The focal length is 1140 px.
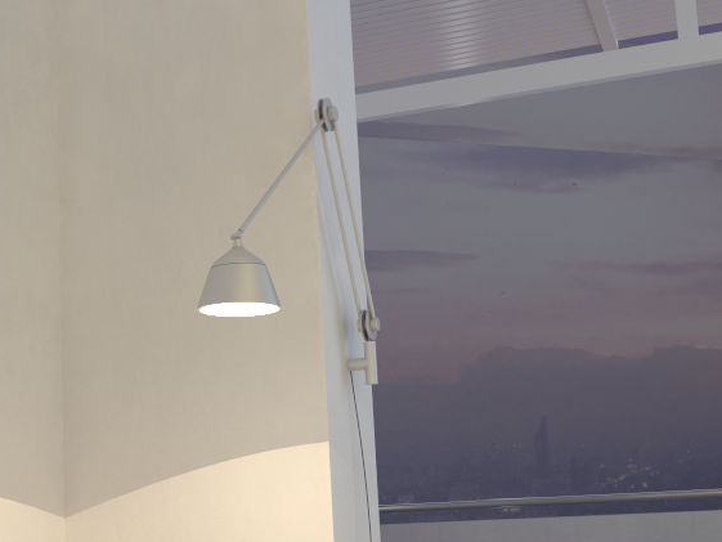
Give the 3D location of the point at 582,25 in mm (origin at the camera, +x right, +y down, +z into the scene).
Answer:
(1245, -1381, 6538)

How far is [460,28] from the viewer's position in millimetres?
6483

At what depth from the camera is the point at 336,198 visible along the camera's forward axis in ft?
8.98

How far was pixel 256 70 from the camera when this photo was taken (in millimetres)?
2833

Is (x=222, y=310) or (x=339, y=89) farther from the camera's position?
(x=339, y=89)

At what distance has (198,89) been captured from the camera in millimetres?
2875

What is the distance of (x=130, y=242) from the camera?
2869 mm

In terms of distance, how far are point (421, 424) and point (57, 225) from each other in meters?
6.99

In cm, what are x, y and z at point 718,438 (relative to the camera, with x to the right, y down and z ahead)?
(336, 158, 1074)

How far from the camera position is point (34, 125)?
2891 mm

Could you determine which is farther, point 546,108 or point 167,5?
point 546,108

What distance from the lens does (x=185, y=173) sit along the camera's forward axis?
2850 mm

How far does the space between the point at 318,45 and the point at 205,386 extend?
0.89 m

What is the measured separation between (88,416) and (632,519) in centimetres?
385

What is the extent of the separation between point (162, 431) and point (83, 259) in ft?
1.64

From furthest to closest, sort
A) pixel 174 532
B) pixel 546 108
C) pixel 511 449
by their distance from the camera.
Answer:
pixel 546 108 → pixel 511 449 → pixel 174 532

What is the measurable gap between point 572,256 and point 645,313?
2.98 ft

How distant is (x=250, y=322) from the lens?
107 inches

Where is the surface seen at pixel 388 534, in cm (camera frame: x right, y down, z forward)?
(15, 147, 631)

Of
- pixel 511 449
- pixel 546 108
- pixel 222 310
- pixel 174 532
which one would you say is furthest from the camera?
pixel 546 108

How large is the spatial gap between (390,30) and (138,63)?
12.0 feet

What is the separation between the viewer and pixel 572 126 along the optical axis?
11.3 meters
